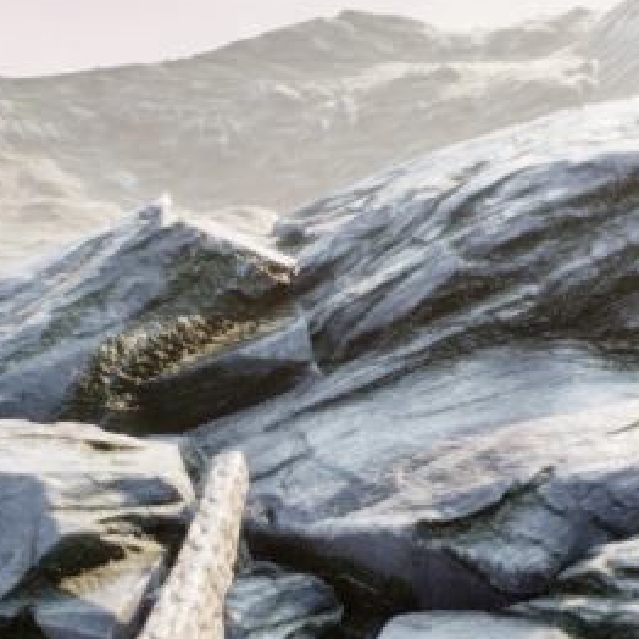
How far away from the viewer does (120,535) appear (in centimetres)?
994

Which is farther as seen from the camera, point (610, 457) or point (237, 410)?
point (237, 410)

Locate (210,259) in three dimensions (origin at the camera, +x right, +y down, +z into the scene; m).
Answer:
(-2.25, -1.18, 16.59)

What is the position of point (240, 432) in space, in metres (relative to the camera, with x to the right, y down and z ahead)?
(-1.41, 2.10, 14.02)

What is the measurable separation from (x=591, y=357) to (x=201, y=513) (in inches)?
266

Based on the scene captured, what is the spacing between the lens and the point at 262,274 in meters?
17.4

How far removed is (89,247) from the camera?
18.0 meters

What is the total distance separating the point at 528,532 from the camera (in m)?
9.00

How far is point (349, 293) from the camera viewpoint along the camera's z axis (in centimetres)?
1580

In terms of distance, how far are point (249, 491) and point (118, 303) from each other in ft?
17.0

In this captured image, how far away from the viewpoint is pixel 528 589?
339 inches

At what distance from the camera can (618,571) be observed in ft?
25.8

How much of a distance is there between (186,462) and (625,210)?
932 cm

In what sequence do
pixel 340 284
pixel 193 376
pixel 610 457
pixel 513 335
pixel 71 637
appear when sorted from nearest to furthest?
pixel 71 637 → pixel 610 457 → pixel 513 335 → pixel 193 376 → pixel 340 284

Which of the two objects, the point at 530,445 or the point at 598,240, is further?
the point at 598,240

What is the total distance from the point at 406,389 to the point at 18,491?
6359 mm

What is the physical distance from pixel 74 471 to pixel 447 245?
27.2 feet

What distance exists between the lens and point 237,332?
1612cm

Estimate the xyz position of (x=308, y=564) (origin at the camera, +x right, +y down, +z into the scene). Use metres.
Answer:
(-0.14, 3.41, 10.55)

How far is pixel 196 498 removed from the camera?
40.2 feet

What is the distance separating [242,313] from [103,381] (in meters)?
3.78

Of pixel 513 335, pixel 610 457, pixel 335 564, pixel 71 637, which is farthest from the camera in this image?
pixel 513 335

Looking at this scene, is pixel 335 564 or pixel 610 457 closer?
pixel 610 457
